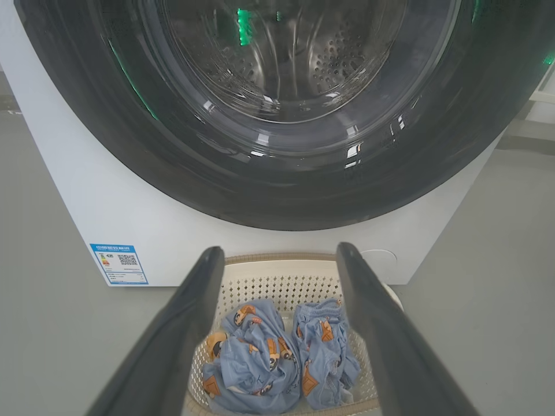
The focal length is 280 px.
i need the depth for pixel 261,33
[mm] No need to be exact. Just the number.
312

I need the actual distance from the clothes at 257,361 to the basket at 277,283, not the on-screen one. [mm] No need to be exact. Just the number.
130

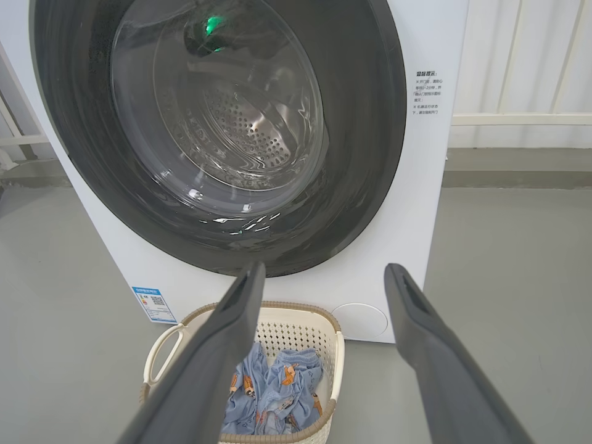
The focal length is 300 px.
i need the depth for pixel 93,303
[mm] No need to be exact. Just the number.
790

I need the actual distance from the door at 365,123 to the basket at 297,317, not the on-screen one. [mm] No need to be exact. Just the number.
359

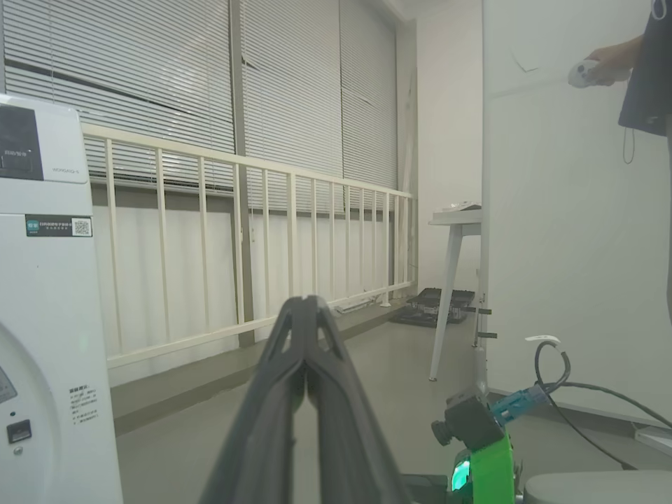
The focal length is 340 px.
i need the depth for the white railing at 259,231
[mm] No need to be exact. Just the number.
1530

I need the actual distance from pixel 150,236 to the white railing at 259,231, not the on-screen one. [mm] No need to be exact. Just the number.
454

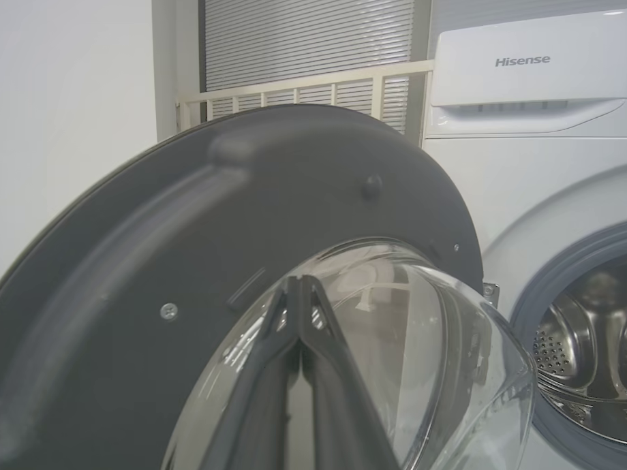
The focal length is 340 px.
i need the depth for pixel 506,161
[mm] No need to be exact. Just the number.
376

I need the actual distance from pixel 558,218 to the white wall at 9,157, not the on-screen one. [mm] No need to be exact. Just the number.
1449

